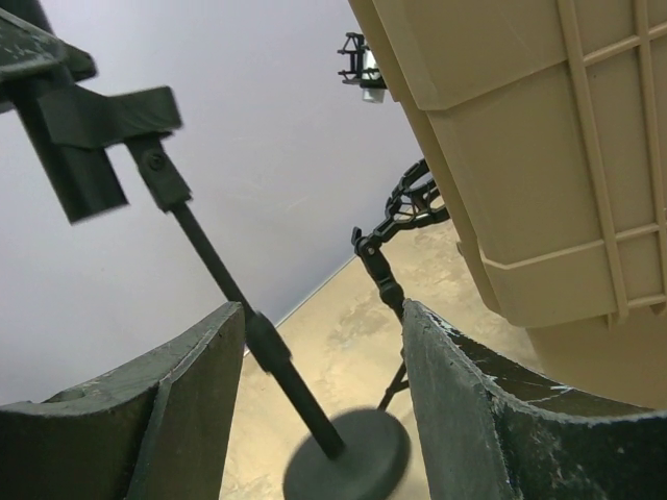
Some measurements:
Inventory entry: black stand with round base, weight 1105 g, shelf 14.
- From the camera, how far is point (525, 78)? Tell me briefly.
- Measured from the camera, point (525, 78) is 163 mm away.
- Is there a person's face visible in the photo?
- No, no face is visible.
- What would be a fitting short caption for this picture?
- Black stands beside a tan bin
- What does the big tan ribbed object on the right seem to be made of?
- It seems to be made of molded plastic.
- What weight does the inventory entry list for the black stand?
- The listed weight is 1105 g.
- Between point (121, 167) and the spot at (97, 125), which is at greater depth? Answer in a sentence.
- Seen from the camera, of point (121, 167) and the spot at (97, 125) the further one is point (121, 167).
